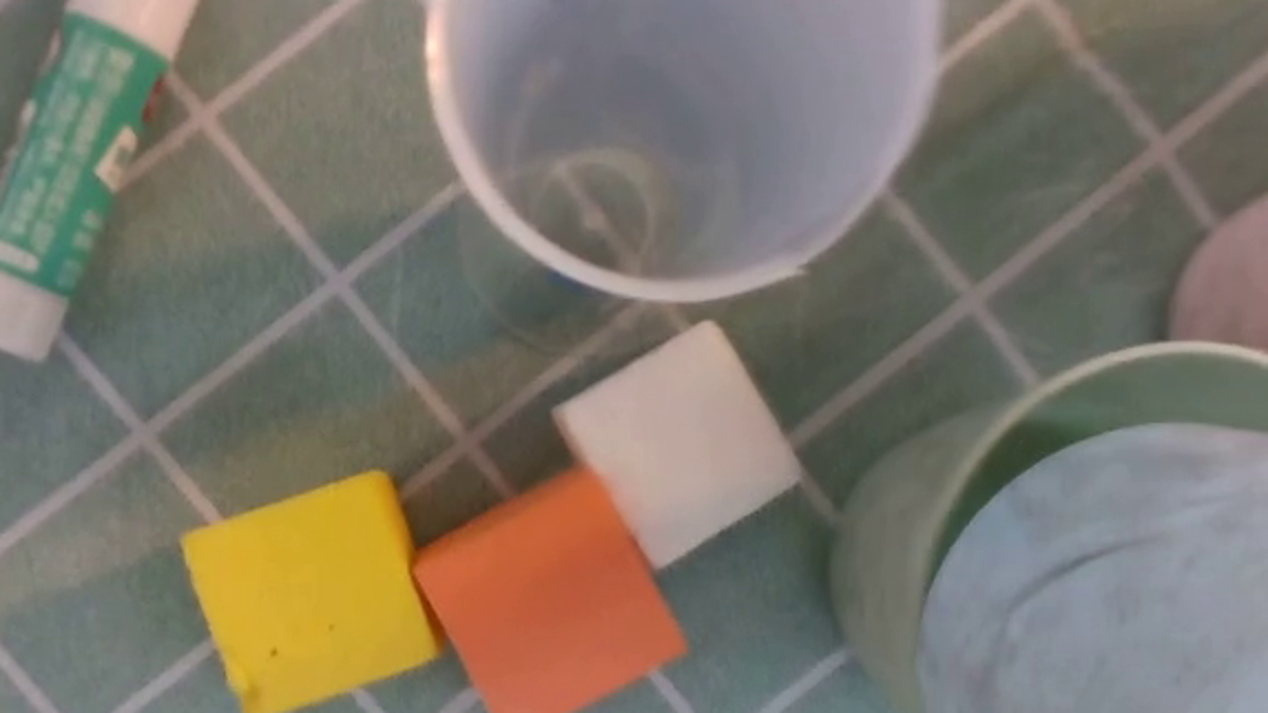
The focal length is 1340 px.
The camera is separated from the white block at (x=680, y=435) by 23.7 centimeters.
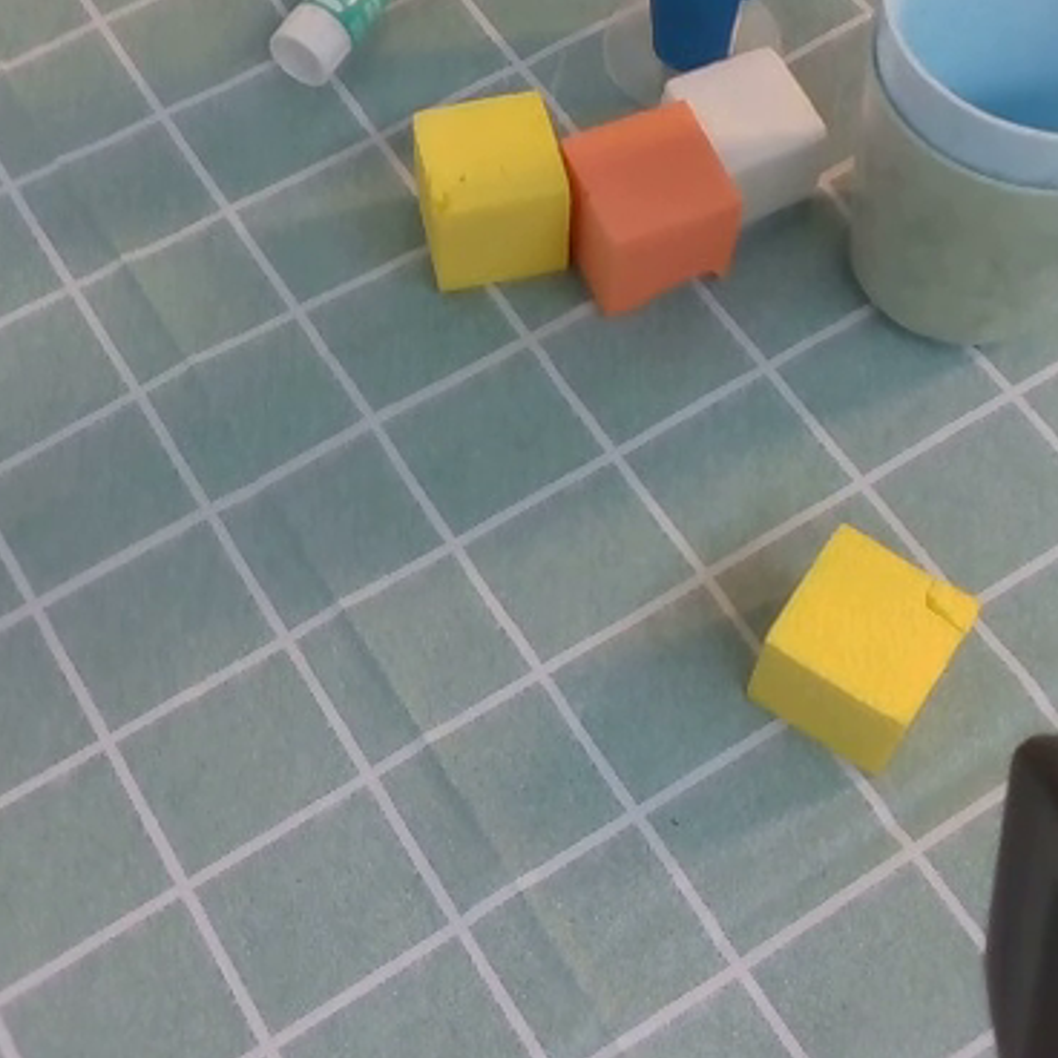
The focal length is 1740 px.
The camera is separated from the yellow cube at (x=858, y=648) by 37.8 centimeters.
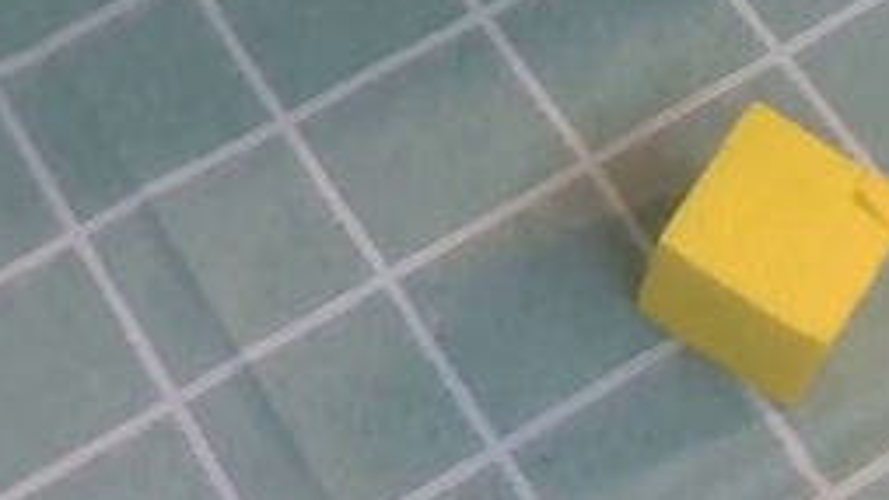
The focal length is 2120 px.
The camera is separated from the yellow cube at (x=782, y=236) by 38.1 centimeters.
